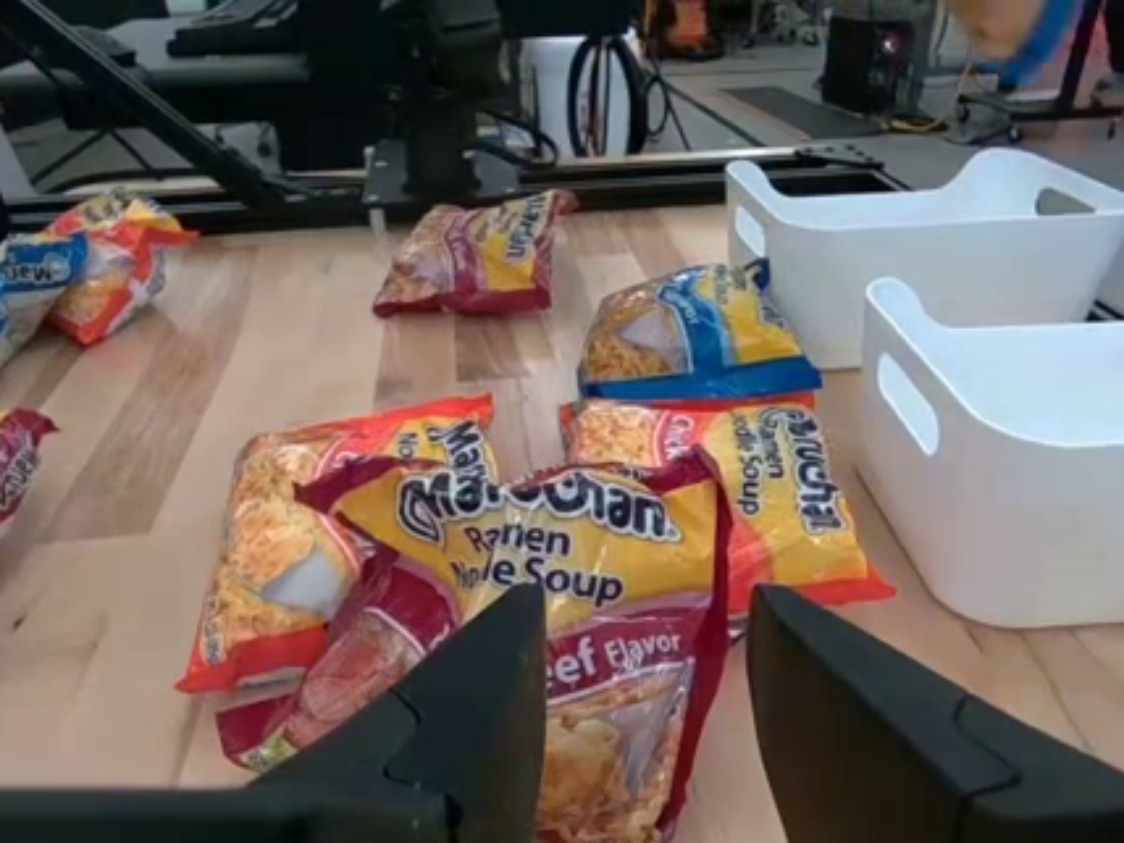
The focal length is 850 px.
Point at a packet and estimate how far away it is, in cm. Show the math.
Position in the image: (691, 337)
Endpoints: (586, 342), (785, 326)
Apparent span = √((785 − 586)² + (342 − 326)²) = 200 px
Physical span ≈ 9.7 cm
Depth = focal length × physical span / apparent span = 850 × 9.7 / 200 = 41.2 cm
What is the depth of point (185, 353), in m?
0.48
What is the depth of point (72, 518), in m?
0.35
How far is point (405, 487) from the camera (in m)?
0.24
